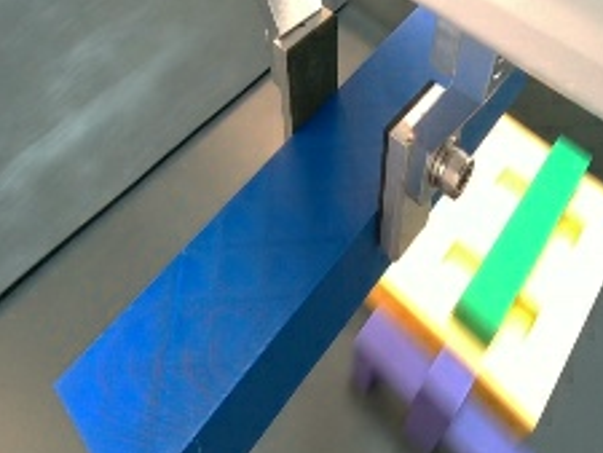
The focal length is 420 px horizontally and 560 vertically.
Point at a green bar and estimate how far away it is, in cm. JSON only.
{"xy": [486, 301], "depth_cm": 36.3}
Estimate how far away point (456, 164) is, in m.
0.110
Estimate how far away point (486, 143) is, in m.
0.480
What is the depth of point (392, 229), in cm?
12.5
